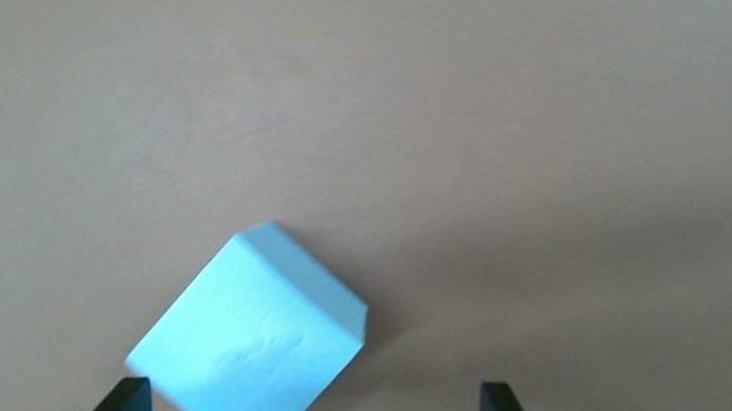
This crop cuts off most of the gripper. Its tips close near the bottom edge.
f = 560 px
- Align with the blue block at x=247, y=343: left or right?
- Left.
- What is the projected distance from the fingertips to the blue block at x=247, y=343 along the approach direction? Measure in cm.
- 3.2 cm.
